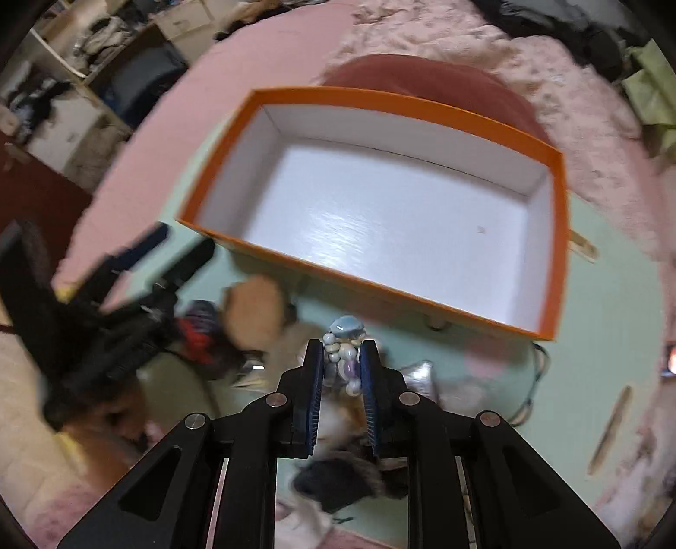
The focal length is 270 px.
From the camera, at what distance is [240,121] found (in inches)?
6.59

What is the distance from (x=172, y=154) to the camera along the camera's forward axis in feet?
1.761

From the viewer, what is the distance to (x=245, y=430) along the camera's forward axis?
6.4cm

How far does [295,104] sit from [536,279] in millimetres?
219

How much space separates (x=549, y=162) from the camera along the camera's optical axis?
127 millimetres

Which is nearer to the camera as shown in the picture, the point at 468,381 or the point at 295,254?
the point at 468,381

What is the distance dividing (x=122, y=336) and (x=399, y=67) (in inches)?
13.17

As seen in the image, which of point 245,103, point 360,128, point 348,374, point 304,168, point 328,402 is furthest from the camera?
point 304,168

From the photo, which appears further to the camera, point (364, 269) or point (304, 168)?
point (304, 168)

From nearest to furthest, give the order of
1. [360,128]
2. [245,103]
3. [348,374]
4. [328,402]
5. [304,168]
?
[348,374]
[328,402]
[245,103]
[360,128]
[304,168]

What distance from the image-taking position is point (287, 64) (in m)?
0.567

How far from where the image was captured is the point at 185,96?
0.628m

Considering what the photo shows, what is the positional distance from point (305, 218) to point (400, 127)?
10.1 cm

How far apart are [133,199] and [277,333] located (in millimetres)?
664

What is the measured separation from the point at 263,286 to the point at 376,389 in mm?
100

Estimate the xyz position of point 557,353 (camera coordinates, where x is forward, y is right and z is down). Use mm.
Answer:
(144, 167, 58)

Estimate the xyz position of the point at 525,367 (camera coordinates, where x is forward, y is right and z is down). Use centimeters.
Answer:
(14.7, 13.5, 6.5)

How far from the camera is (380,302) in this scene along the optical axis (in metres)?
0.178

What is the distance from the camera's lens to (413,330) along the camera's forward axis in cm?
17.0

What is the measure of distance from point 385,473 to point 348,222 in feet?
0.568

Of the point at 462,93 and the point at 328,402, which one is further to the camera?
the point at 462,93

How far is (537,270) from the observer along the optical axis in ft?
0.468

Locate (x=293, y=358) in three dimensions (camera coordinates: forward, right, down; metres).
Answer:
(0.148, -0.026, 0.048)
